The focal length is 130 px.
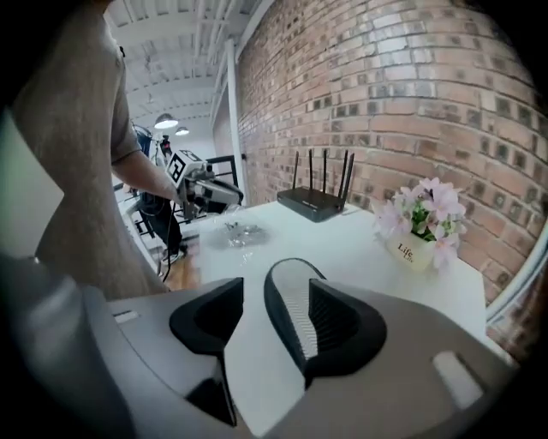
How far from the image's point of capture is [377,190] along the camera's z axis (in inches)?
16.38

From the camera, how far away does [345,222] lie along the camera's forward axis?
413 millimetres

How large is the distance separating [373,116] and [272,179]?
0.915 metres

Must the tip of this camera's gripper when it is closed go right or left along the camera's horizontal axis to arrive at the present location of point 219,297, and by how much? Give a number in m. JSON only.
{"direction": "left", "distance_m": 0.027}

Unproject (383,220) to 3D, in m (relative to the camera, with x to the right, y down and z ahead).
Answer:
(0.254, 0.017, 0.253)

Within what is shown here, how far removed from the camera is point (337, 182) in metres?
0.573

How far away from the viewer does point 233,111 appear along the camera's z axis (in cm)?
122.9

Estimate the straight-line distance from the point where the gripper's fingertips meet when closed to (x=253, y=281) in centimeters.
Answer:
16.4

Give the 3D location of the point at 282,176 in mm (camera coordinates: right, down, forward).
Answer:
(50, -301, 1006)

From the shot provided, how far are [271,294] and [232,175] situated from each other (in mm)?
1766

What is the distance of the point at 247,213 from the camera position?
51.8cm

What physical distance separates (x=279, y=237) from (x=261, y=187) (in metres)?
1.157

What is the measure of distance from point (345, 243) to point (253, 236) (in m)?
0.266

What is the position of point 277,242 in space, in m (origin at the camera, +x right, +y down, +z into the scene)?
(0.005, 0.079, 0.350)

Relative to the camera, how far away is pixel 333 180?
59.3 centimetres

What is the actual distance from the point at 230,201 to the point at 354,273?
307 mm

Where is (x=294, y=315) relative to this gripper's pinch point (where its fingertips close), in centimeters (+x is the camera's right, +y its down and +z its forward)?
(3.7, 11.4, 7.2)

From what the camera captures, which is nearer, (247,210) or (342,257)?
(342,257)

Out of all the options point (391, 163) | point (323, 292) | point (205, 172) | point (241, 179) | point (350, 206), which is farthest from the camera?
point (241, 179)

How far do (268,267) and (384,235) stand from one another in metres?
0.366

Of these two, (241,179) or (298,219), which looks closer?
(298,219)

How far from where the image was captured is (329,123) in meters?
0.504

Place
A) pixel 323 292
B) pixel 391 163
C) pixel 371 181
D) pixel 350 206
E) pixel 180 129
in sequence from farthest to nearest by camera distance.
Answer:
pixel 180 129
pixel 350 206
pixel 371 181
pixel 391 163
pixel 323 292

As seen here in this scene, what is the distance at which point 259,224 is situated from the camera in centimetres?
43.6

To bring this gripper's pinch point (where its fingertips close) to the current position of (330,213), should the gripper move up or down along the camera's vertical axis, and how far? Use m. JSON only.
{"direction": "up", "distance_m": 0.053}

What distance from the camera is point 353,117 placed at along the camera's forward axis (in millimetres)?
398
